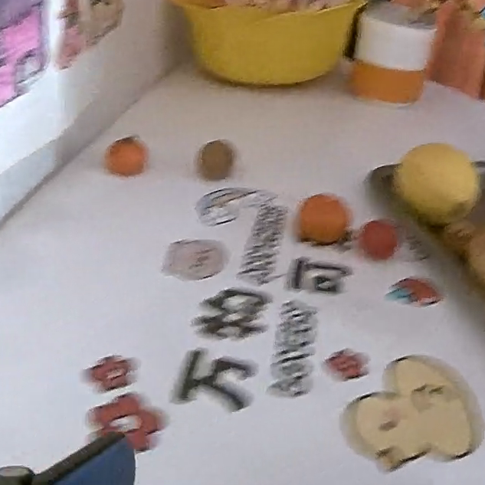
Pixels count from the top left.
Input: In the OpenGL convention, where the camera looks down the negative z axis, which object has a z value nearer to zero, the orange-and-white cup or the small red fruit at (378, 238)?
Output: The small red fruit
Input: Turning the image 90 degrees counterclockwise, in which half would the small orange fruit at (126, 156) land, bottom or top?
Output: Bottom
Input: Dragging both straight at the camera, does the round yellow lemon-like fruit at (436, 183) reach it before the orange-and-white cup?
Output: Yes
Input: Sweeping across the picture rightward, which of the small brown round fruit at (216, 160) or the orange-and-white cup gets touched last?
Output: The orange-and-white cup
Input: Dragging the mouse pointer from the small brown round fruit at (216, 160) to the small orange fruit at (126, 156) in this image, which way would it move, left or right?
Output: Left
